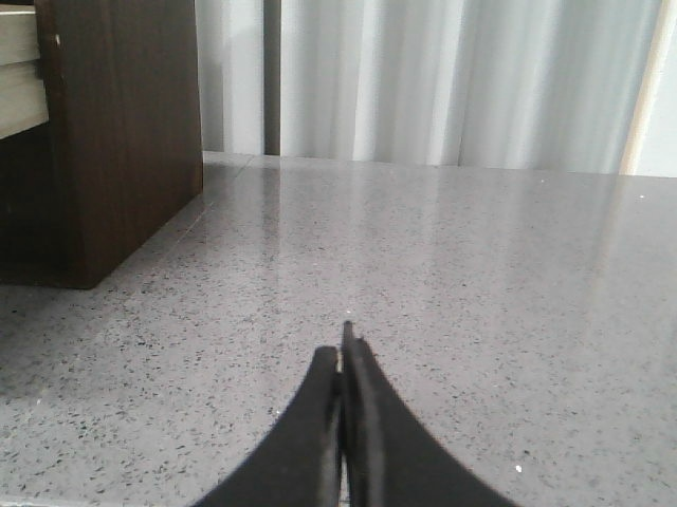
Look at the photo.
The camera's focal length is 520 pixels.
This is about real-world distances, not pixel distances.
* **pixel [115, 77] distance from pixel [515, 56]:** 0.559 meters
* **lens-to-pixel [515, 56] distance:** 0.727 meters
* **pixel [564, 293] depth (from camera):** 0.397 meters
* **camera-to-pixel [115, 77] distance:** 0.368 meters
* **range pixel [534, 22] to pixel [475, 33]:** 0.078 meters
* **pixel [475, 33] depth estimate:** 0.719 meters
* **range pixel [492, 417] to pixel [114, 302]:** 0.244 meters
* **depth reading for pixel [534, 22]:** 0.707 meters
